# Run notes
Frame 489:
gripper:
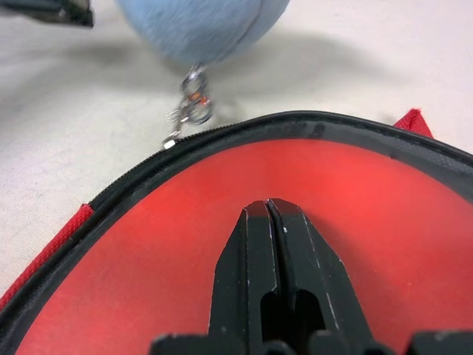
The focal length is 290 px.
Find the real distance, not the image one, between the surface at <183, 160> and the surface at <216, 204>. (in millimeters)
24 mm.
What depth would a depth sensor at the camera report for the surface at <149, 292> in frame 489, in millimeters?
93 mm.
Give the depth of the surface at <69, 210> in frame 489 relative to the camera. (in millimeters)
126 mm.
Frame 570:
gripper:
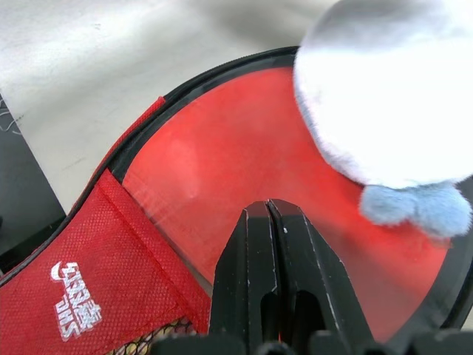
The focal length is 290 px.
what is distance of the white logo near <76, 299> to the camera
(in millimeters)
108 mm.
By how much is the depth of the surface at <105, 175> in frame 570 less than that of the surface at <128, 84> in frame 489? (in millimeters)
37 mm.
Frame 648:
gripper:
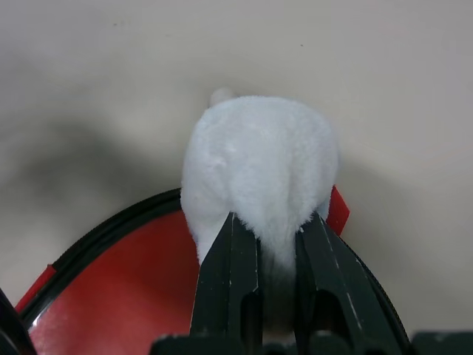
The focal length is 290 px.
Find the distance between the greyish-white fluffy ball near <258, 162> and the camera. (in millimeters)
77 mm.
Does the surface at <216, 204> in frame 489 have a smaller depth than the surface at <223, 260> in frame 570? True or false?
False.
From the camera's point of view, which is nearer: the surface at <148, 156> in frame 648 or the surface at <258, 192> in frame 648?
The surface at <258, 192> in frame 648.
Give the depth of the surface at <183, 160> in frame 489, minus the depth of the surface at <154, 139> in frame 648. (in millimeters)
-75 mm.
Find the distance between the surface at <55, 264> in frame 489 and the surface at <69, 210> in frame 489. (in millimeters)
35 mm.
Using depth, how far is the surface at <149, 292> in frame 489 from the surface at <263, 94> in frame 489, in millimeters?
117 mm.
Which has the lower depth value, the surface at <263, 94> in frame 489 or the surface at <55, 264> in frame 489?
The surface at <55, 264> in frame 489.
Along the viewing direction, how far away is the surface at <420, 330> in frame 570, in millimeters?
91 mm.
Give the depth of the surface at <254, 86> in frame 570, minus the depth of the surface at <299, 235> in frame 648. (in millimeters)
78 mm.
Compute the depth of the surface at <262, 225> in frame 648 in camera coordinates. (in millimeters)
72 mm.
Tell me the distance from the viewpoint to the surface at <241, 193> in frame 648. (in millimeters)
77 mm.
